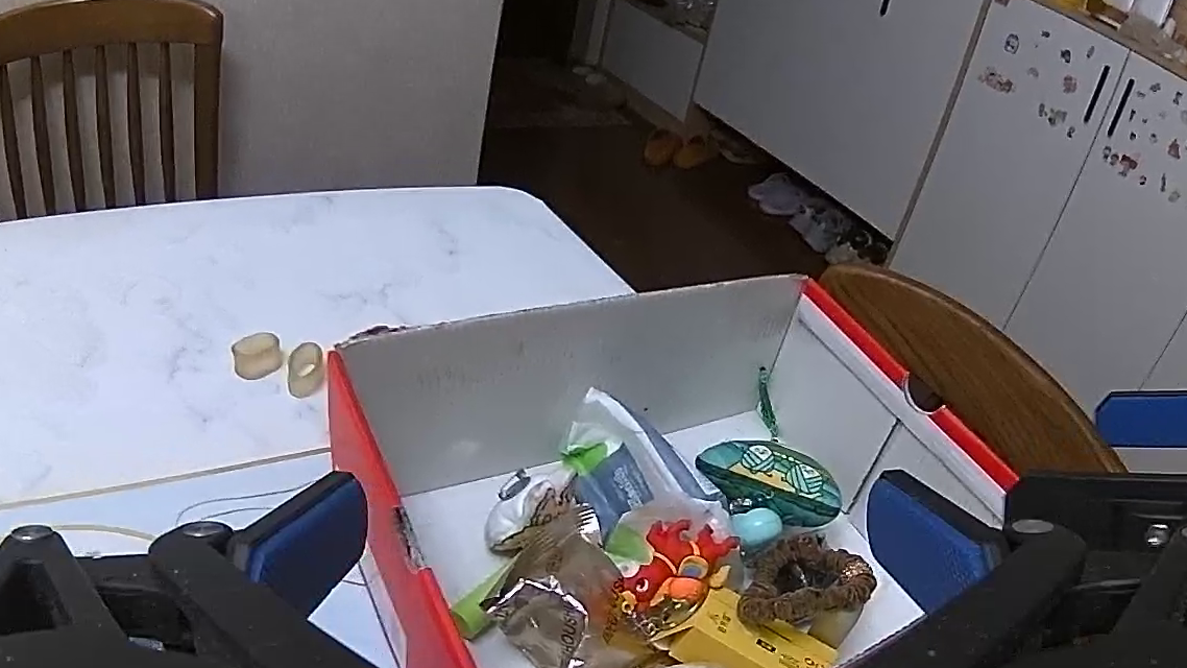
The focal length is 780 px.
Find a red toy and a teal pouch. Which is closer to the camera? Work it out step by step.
Red toy: pixel (680, 552), depth ≈ 33.4 cm
Teal pouch: pixel (769, 479), depth ≈ 40.3 cm
Compare the depths: 33.4 < 40.3
Closer to the camera: red toy
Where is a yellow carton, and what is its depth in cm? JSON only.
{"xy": [758, 646], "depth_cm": 32.2}
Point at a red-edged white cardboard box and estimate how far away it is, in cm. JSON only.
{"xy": [565, 380], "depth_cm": 41.1}
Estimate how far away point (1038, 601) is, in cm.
7.4
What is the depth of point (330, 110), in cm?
129.7
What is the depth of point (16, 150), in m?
0.93
